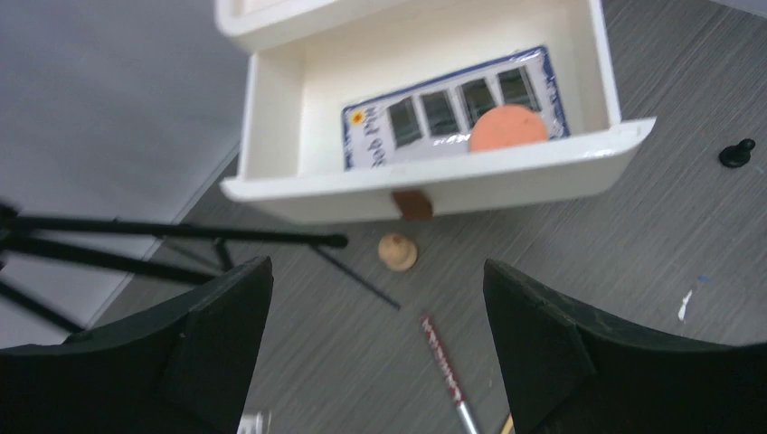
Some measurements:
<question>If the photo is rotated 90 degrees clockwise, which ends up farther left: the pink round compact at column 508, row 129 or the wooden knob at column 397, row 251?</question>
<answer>The wooden knob.</answer>
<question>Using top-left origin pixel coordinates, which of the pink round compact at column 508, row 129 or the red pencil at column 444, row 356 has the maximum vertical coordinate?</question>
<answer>The red pencil.</answer>
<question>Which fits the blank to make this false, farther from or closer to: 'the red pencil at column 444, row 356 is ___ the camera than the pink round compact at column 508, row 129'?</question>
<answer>Closer to.</answer>
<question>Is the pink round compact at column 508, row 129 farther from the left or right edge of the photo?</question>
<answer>Left.</answer>
